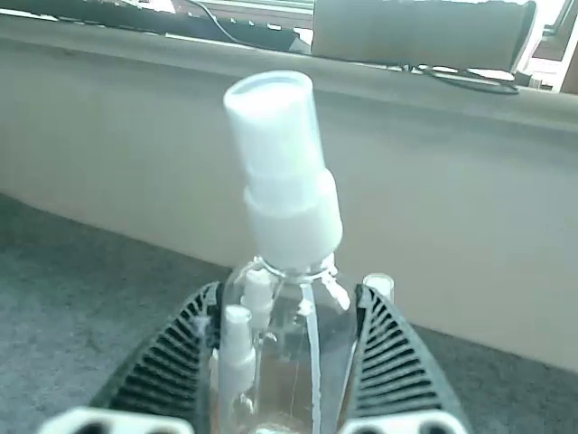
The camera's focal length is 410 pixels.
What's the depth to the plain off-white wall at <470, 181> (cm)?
39.7cm
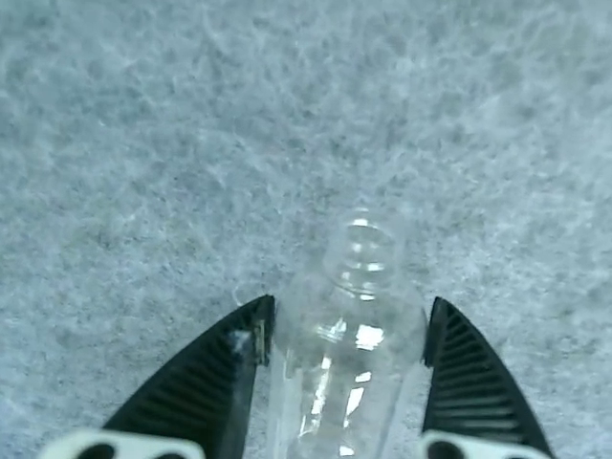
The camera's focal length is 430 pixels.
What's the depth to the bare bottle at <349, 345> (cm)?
13.6cm
